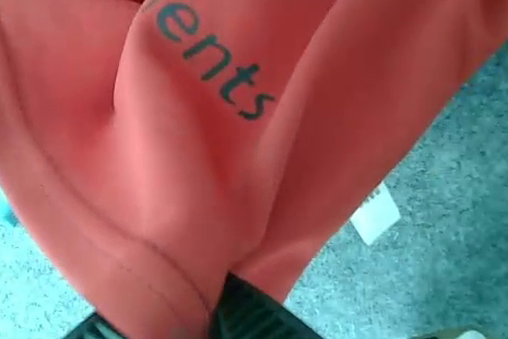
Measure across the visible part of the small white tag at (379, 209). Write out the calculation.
Physical size ~ 1.9 cm
Endpoints: (357, 230), (392, 199)
Size in the image = sqrt((392 - 357)**2 + (230 - 199)**2) = 47 px
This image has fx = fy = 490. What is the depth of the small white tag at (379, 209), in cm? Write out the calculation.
Distance = focal length * physical size / size in the image = 490 * 1.9 / 47 = 19.8 cm
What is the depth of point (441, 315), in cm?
21.7
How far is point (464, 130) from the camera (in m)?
0.195
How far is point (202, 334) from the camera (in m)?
0.112
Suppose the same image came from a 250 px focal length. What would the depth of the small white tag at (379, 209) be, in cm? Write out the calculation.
Distance = focal length * physical size / size in the image = 250 * 1.9 / 47 = 10.1 cm
